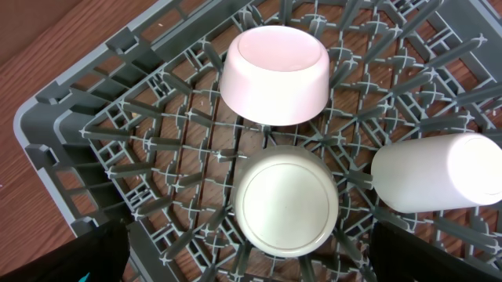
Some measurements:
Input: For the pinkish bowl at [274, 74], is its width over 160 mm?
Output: no
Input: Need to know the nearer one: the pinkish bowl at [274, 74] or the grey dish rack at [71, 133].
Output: the pinkish bowl
